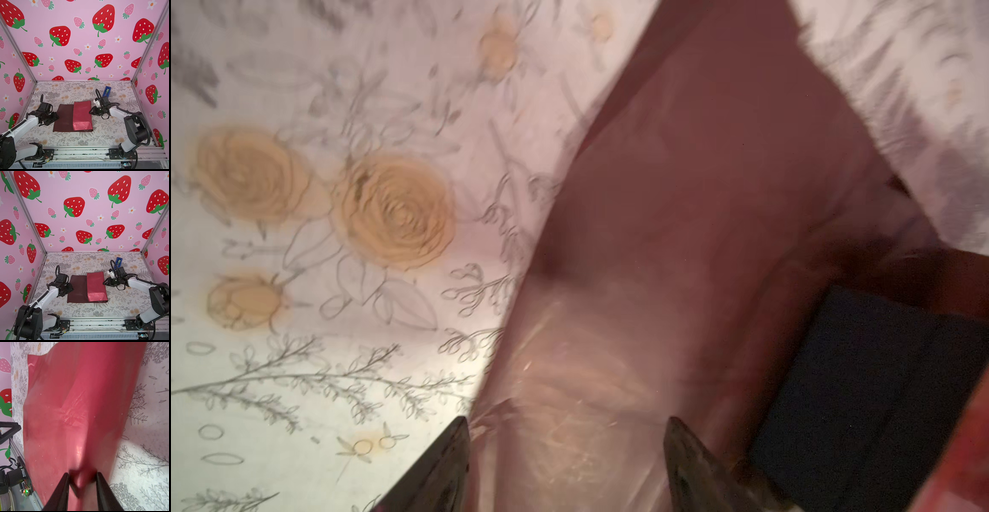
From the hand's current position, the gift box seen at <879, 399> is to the right.
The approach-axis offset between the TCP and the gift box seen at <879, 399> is 4.5 cm.
